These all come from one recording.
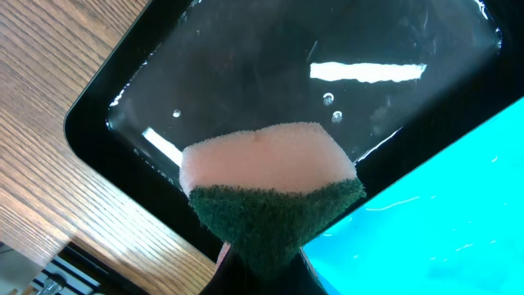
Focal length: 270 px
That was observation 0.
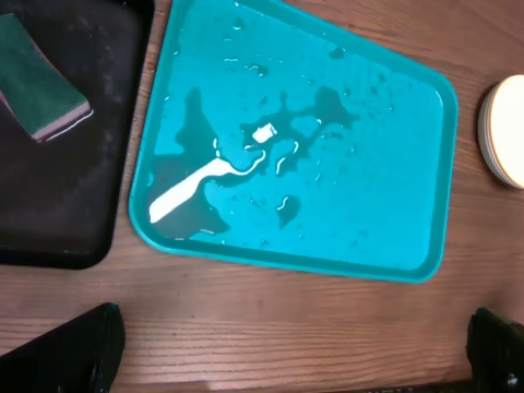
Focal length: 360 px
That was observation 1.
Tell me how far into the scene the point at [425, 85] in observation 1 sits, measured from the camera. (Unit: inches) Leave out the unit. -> 19.5
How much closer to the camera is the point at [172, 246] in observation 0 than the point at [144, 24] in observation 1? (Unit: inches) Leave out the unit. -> 4.1
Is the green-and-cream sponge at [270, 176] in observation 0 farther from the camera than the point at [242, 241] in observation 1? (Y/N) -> N
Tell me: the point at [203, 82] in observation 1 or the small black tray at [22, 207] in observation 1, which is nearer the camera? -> small black tray at [22, 207] in observation 1
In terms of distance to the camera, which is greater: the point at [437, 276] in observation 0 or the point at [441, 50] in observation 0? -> point at [437, 276] in observation 0
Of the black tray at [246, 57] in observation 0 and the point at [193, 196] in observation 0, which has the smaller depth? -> point at [193, 196] in observation 0
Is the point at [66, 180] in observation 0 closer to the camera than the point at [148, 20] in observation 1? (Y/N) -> Y
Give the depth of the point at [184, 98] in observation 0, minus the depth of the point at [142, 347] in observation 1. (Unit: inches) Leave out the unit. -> -6.3
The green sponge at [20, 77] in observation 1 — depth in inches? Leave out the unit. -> 12.3
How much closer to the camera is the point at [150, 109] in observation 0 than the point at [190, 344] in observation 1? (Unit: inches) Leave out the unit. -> 6.8
